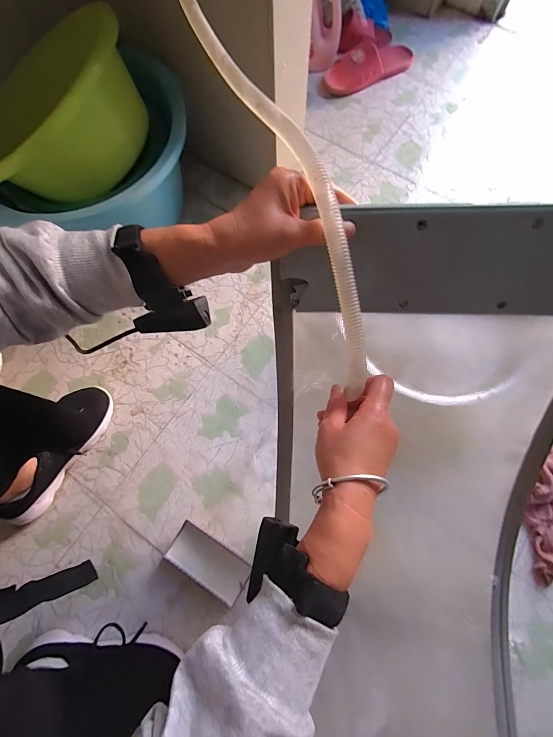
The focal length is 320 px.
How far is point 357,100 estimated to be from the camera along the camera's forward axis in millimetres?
792

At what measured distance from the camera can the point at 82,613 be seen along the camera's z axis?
0.51m

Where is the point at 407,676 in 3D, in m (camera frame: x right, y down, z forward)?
(0.194, 0.455, 0.479)

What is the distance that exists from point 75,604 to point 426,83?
4.298ft

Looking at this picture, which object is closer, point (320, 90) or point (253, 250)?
point (253, 250)

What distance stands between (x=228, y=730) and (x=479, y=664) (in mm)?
471

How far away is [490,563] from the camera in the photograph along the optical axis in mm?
481

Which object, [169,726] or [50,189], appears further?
[50,189]

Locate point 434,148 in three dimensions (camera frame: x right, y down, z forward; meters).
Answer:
(0.365, -0.509, 0.749)

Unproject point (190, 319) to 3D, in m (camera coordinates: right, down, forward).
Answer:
(-0.085, -0.049, 0.320)

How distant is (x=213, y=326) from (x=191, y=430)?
20.4 cm

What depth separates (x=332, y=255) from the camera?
264mm

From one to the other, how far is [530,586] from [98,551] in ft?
2.26

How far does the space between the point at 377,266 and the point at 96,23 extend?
1.786 feet

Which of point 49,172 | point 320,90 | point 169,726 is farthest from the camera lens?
point 320,90

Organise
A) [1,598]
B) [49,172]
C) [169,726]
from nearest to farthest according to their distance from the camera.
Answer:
1. [169,726]
2. [1,598]
3. [49,172]

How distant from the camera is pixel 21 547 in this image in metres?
0.54

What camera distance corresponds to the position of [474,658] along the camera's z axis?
466 millimetres

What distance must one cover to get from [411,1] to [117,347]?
46.67 inches

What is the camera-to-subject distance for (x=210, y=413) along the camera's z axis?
1.950ft

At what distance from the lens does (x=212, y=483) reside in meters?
0.56

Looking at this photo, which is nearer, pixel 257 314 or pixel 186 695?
pixel 186 695

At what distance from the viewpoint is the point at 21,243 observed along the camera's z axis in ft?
0.81
